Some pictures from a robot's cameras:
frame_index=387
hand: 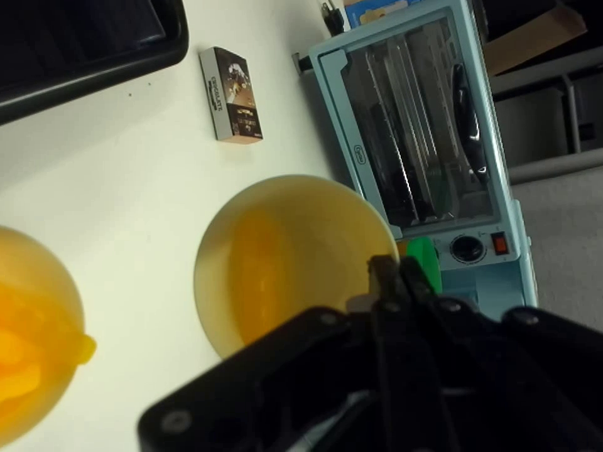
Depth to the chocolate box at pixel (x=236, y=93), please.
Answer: 39.8 centimeters, roughly.
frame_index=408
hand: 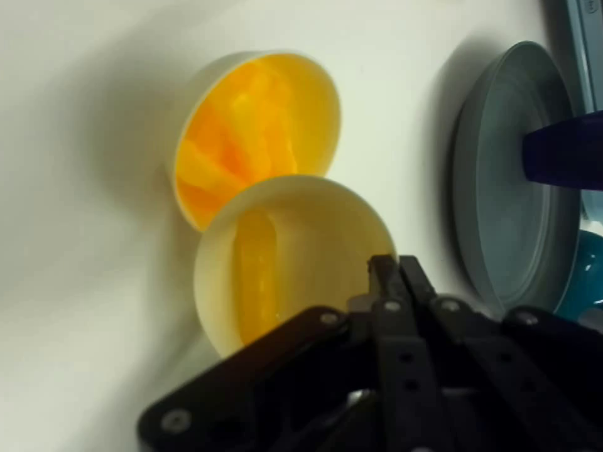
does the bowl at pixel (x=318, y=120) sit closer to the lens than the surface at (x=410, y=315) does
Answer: nope
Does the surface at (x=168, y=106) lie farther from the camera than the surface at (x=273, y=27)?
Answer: nope
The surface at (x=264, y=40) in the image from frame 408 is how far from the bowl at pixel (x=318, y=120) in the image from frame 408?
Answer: Best guess: 5.2 centimeters.
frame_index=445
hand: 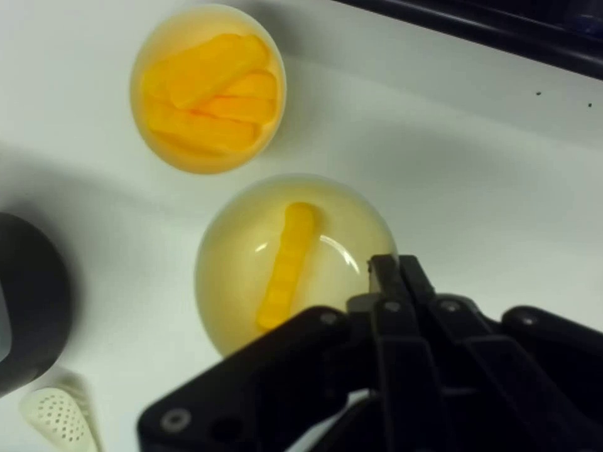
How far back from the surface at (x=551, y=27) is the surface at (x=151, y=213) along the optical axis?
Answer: My estimate is 8.7 centimeters.
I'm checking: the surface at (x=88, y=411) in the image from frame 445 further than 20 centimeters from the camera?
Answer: yep
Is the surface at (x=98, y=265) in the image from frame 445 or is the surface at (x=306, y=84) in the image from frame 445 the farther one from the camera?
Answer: Looks like the surface at (x=98, y=265) in the image from frame 445.
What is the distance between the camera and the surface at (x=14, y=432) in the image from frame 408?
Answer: The camera is 16.5 centimeters from the surface at (x=14, y=432) in the image from frame 408.
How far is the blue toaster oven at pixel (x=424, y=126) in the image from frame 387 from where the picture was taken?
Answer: Estimated at 56.7 centimeters.
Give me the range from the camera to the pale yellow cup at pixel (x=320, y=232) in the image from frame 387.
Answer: 18.5 centimeters.
